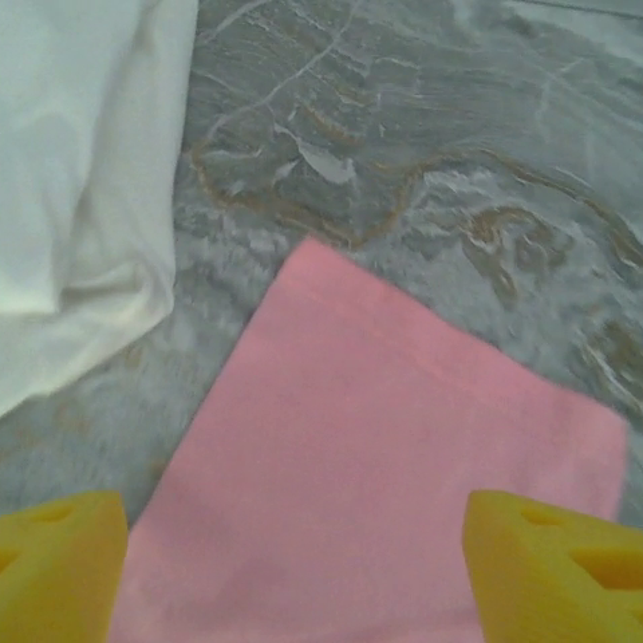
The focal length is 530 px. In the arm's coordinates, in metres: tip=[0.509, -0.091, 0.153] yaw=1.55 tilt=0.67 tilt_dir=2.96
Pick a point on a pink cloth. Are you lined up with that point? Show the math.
Pink cloth: pixel (302, 519)
Spot straight below the gripper: (254, 472)
Offset right in the picture: about 0.020 m
Offset up in the picture: about -0.019 m
Picture right, in the arm's axes = (cos(yaw), sin(yaw)) = (cos(1.55), sin(1.55)) = (0.021, 1.000)
Picture up, in the arm's axes = (-sin(yaw), cos(yaw)) = (-1.000, 0.021)
Move = offset right * picture right + offset up * picture up = 0.020 * (0.021, 1.000) + (-0.019) * (-1.000, 0.021) = (0.019, 0.020) m
Goal = tip + move = (0.509, -0.091) + (0.019, 0.020) = (0.528, -0.071) m
Distance to move = sqrt(0.019^2 + 0.020^2) = 0.028 m
Lined up (within 0.02 m)? 0.028 >= 0.02, so no
